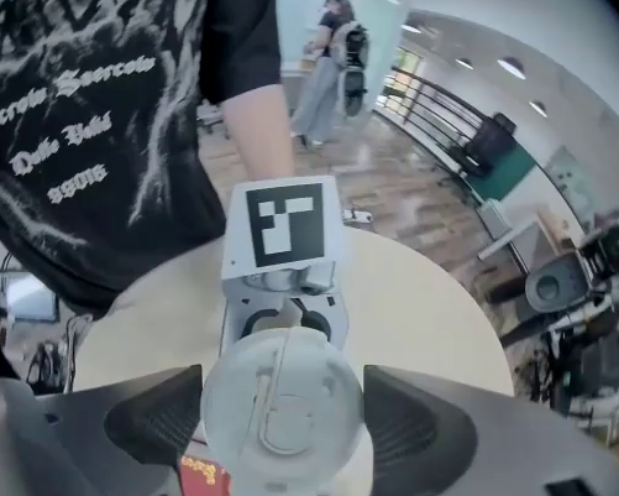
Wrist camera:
1. distance camera the spot at 441,270
0.397 meters
2. Would the spot at 373,385 be farther from the viewpoint than the spot at 216,177? (Y/N)
N
3. how much farther is the spot at 365,244 compared to the spot at 172,306
0.144 meters
4. Tell me the distance between the camera and the spot at 220,370.
0.064 meters
5. How far is the spot at 131,351 from me, looking through this camera?
0.184 meters
6. I need the actual distance from the spot at 441,270 to the spot at 172,306, not the on-screen one.
0.552 meters
